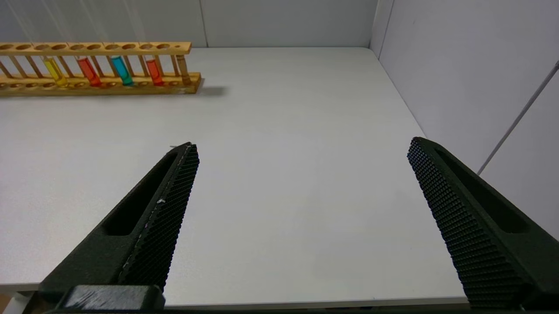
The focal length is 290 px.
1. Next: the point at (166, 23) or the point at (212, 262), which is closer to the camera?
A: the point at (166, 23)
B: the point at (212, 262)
B
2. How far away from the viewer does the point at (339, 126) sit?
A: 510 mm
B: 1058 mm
A
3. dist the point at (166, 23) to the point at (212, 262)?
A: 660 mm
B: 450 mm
A
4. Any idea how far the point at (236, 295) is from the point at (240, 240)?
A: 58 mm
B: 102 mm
A
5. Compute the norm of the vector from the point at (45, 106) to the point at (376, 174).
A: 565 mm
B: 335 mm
A
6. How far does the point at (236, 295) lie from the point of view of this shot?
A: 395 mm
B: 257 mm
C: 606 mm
B
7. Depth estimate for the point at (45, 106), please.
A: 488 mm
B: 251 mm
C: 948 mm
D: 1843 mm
A
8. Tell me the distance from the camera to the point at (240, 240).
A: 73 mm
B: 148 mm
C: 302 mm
C
